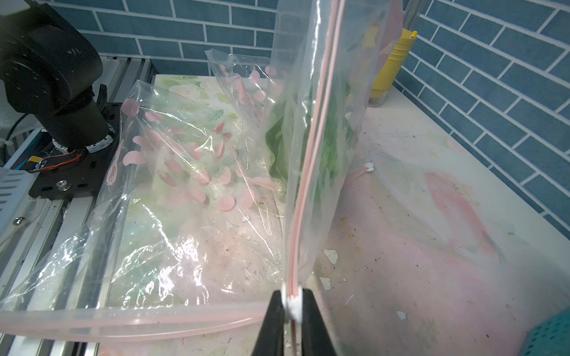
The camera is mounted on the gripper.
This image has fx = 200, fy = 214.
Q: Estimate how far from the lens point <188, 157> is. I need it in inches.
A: 12.4 in
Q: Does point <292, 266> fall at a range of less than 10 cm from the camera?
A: yes
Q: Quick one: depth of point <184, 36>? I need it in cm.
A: 49.5 cm
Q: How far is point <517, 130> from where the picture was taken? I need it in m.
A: 0.429 m
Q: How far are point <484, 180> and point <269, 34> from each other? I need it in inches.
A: 24.3 in
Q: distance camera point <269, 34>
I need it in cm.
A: 54.5 cm
